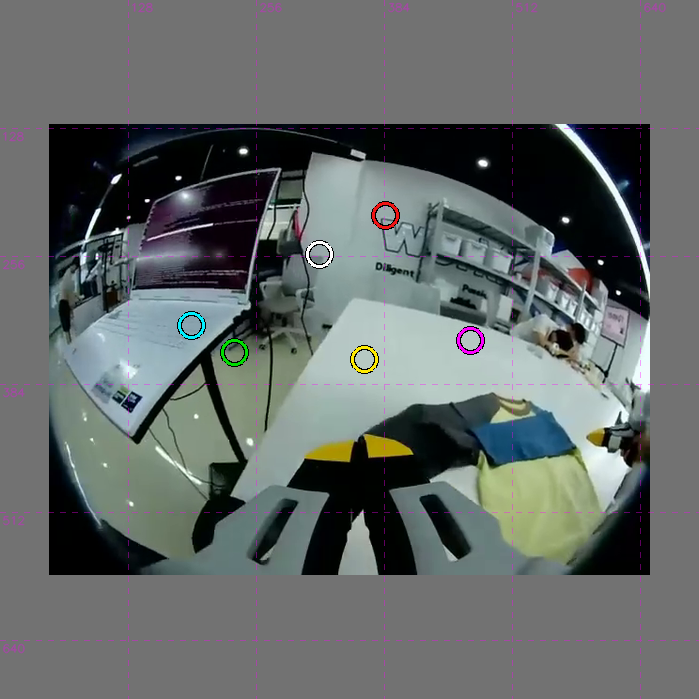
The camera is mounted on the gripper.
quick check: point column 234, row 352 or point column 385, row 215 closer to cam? Point column 234, row 352.
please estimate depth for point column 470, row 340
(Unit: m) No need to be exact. About 0.7 meters.
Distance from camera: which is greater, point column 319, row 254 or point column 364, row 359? Point column 319, row 254.
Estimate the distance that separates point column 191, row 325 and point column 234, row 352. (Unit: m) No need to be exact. About 1.9 meters.
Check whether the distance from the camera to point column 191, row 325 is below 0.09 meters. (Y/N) N.
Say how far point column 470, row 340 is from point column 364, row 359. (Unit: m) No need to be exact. About 0.5 meters.
